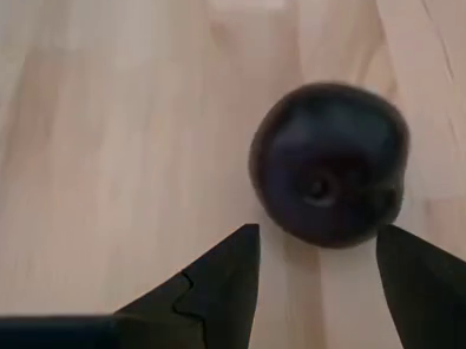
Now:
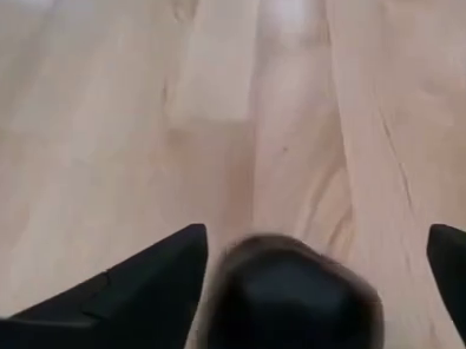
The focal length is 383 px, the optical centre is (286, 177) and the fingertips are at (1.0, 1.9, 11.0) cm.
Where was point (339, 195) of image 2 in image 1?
[382, 70]
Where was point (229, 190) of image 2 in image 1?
[279, 76]
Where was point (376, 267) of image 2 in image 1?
[422, 132]
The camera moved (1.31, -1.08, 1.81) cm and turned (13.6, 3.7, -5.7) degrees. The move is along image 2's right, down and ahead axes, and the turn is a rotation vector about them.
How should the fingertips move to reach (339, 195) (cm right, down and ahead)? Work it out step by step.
In image 1: (382, 70)
Lens distortion: small
With the camera's turn undone = (382, 70) rotated by (-13.6, -3.7, 5.7) degrees = (359, 173)
Parallax in y = 173 − 195 = -22 px
Pixels from centre = 173 − 177 = -4 px
Depth = (focal length × move down − pixels from centre × move ahead) ÷ parallax = (383 × (-1.08) − (-4) × 1.81) ÷ (-22) = (-413.64 − (-7.24)) ÷ (-22) = -406.4 ÷ (-22) = 18.5 cm
Right of the camera = (x − centre x) × depth ÷ focal length = (339 − 286) × 18.5 ÷ 383 = 2.6 cm
Down from the camera = (y − centre y) × depth ÷ focal length = (195 − 177) × 18.5 ÷ 383 = 0.9 cm
Offset = (right, down, depth) − fingertips = (2.6, 0.9, 18.5) − (1.0, 1.9, 11.0) = (1.6, -1.0, 7.5) cm
Between the fingers? no
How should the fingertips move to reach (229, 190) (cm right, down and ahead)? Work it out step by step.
In image 1: (279, 76)
Lens distortion: small
With the camera's turn undone = (279, 76) rotated by (-13.6, -3.7, 5.7) degrees = (260, 168)
Parallax in x = 260 − 229 = 31 px
Pixels from centre = 260 − 286 = -26 px
Depth = (focal length × move right − pixels from centre × move ahead) ÷ parallax = (383 × 1.31 − (-26) × 1.81) ÷ 31 = (501.73 − (-47.06)) ÷ 31 = 548.79 ÷ 31 = 17.7 cm
Right of the camera = (x − centre x) × depth ÷ focal length = (229 − 286) × 17.7 ÷ 383 = -2.6 cm
Down from the camera = (y − centre y) × depth ÷ focal length = (190 − 177) × 17.7 ÷ 383 = 0.6 cm
Offset = (right, down, depth) − fingertips = (-2.6, 0.6, 17.7) − (1.0, 1.9, 11.0) = (-3.6, -1.3, 6.7) cm
Between the fingers? no
